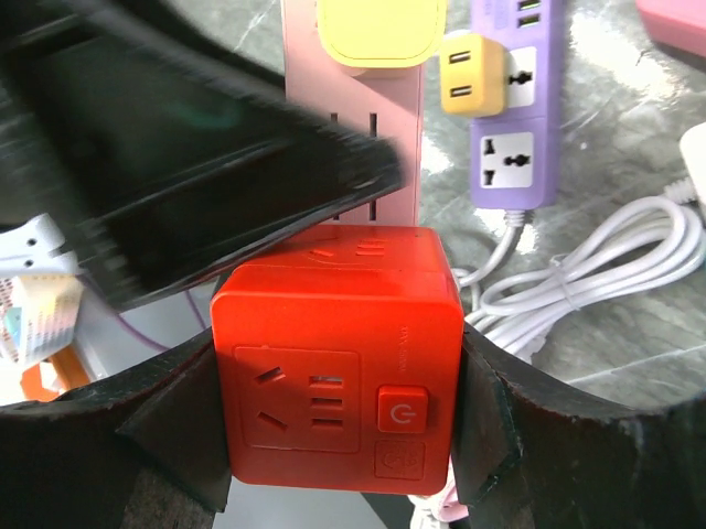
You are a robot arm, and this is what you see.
Q: How far is the red cube socket at (x=331, y=320) away from pixel (x=18, y=344)? Roughly is fine. Don't use digits.
A: ninety-four centimetres
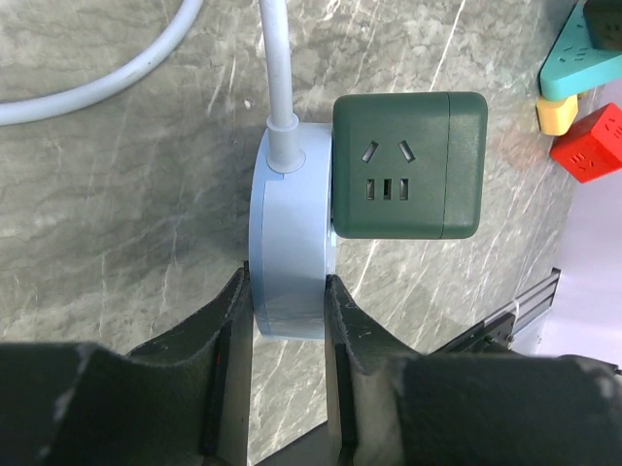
Q: How far is the plug at (x=409, y=165) away from the socket at (x=286, y=233)? Roughly is fine. Don't use digits.
A: five centimetres
